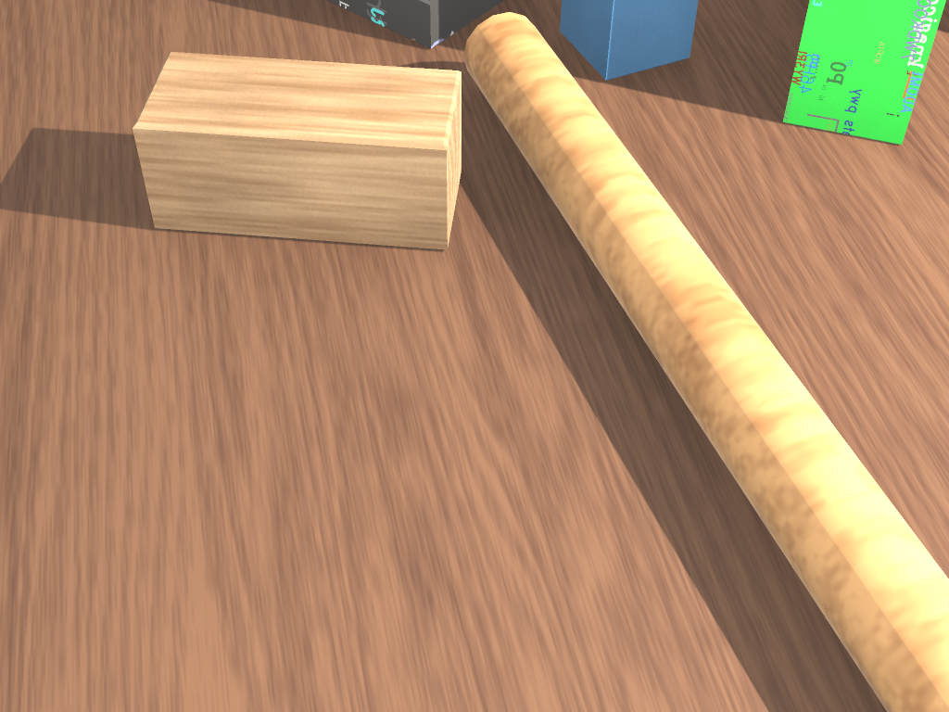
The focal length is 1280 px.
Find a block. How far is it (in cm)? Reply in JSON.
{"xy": [302, 149], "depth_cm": 33.5}
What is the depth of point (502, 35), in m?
0.387
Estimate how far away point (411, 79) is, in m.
0.351
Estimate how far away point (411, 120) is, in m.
0.337
